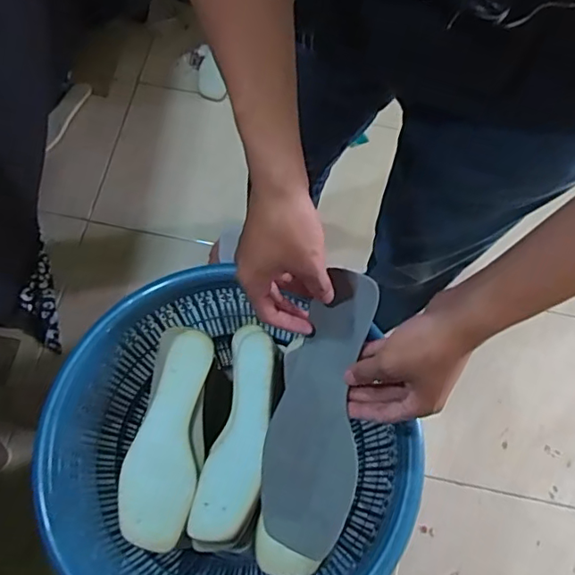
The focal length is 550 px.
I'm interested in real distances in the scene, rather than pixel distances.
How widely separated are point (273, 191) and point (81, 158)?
110.4 centimetres

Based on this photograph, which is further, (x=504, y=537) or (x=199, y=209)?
(x=199, y=209)

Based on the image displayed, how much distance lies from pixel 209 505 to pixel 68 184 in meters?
0.980

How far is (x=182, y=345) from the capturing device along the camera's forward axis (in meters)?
0.660

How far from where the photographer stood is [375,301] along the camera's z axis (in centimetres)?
49.6

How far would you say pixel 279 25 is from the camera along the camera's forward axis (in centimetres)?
36.8

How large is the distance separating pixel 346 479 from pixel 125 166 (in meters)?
1.096

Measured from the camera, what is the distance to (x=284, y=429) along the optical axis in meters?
0.507

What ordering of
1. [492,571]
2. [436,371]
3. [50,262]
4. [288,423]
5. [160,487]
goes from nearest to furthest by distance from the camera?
[436,371], [288,423], [160,487], [492,571], [50,262]

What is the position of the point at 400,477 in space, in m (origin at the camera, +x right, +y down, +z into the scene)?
(0.113, 0.189, 0.552)

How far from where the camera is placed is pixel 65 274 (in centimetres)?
126.1

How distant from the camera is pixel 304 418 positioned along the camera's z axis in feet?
1.652

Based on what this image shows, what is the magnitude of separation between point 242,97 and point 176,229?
979mm

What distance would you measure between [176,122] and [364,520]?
110.2cm

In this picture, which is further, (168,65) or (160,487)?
(168,65)

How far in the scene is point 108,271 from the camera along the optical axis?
1.262 meters

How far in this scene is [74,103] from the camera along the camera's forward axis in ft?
4.587

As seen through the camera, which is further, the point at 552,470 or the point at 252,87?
the point at 552,470

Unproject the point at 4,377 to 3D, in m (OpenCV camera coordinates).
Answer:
(-0.605, 0.192, 1.184)

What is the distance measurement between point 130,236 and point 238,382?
73.4 cm

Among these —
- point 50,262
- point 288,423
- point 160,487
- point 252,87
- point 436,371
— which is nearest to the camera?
point 252,87

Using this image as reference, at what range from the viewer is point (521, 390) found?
3.889 ft

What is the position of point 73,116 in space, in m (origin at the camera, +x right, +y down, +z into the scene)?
(-0.537, -0.429, 1.388)
